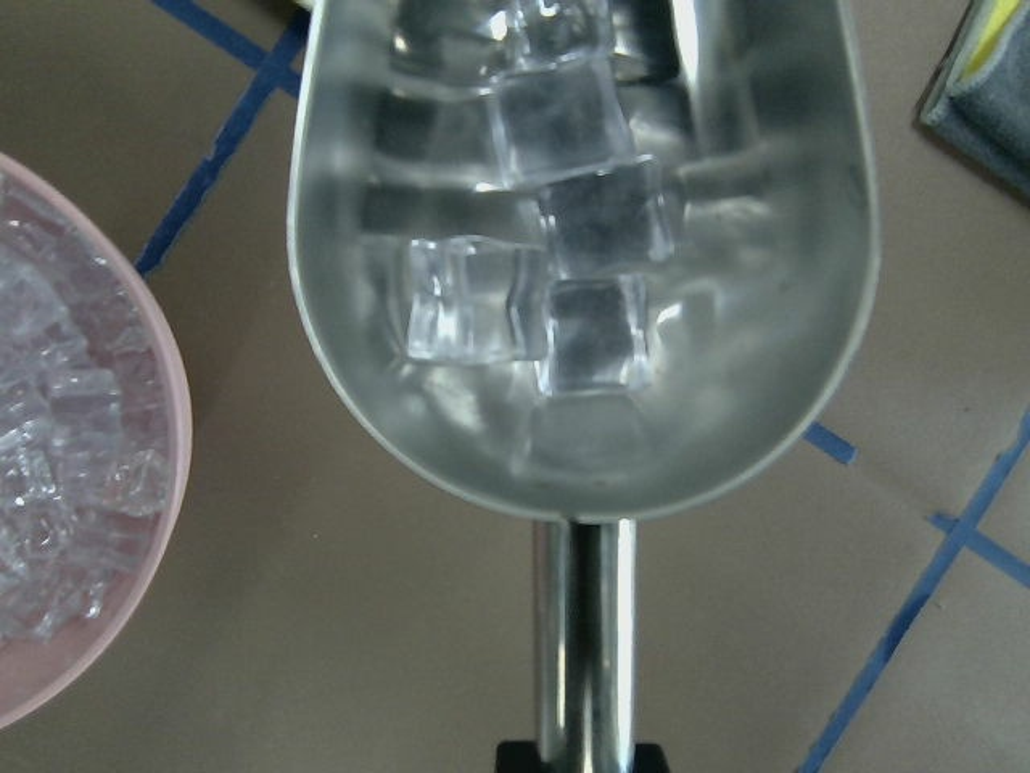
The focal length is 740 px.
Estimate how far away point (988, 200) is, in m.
0.36
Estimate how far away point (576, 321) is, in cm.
14.2
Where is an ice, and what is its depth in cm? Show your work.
Location: (596, 314)
Endpoints: (588, 281), (594, 392)
Apparent size = √((594 - 588)² + (392 - 281)²) = 111 px
Real size ≈ 2.2 cm
Distance from the camera = focal length · real size / apparent size = 740 · 2.2 / 111 = 14.7 cm
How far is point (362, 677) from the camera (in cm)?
34.3
